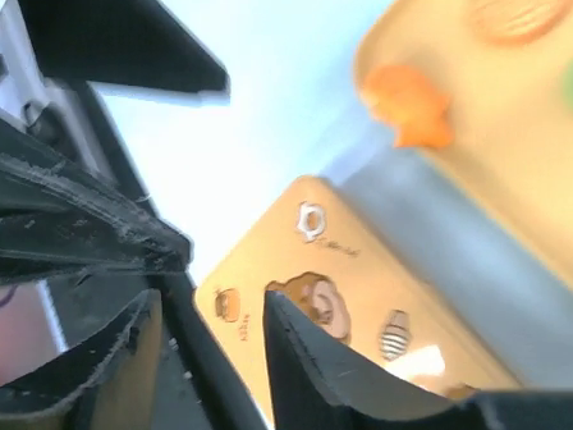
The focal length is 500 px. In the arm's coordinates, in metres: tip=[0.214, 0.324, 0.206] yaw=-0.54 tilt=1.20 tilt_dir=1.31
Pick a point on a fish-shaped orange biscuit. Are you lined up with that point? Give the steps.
Fish-shaped orange biscuit: at (402, 97)
Spot straight below the gripper: (371, 321)
Offset right in the image ≈ 0.021 m
Offset up in the image ≈ 0.128 m
Image right, in the arm's axes = (cos(yaw), sin(yaw)) = (cos(-0.54), sin(-0.54)) = (0.858, -0.514)
Image up, in the arm's axes = (-sin(yaw), cos(yaw)) = (0.514, 0.858)
Move = offset right × image right + offset up × image up = 0.021 × (0.858, -0.514) + 0.128 × (0.514, 0.858) = (0.084, 0.099) m
Goal = tip + move = (0.214, 0.324) + (0.084, 0.099) = (0.298, 0.423) m
Distance to move = √(0.084² + 0.099²) = 0.130 m
Lined up (within 0.02 m)? 0.130 ≥ 0.02, so no
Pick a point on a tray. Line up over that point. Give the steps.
Tray: at (518, 156)
Spot straight below the gripper: (371, 321)
Offset right in the image ≈ 0.072 m
Offset up in the image ≈ 0.086 m
Image right, in the arm's axes = (cos(yaw), sin(yaw)) = (cos(-0.54), sin(-0.54)) = (0.858, -0.514)
Image up, in the arm's axes = (-sin(yaw), cos(yaw)) = (0.514, 0.858)
Move = offset right × image right + offset up × image up = 0.072 × (0.858, -0.514) + 0.086 × (0.514, 0.858) = (0.106, 0.037) m
Goal = tip + move = (0.214, 0.324) + (0.106, 0.037) = (0.320, 0.361) m
Distance to move = √(0.106² + 0.037²) = 0.112 m
Lined up to begin with (within 0.02 m)? 0.112 ≥ 0.02, so no
